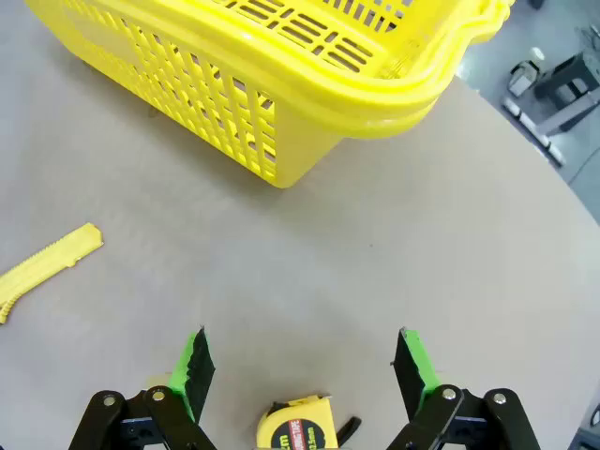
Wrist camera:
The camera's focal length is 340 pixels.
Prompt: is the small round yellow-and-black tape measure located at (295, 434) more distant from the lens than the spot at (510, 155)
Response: no

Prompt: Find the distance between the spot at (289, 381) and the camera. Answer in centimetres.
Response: 23.9 cm.

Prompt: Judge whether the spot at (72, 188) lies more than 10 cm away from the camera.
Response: yes

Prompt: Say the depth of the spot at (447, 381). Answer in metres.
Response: Estimated at 0.255 m.

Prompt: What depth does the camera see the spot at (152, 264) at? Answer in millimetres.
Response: Around 240 mm.

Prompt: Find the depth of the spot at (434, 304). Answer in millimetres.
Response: 266 mm from the camera.

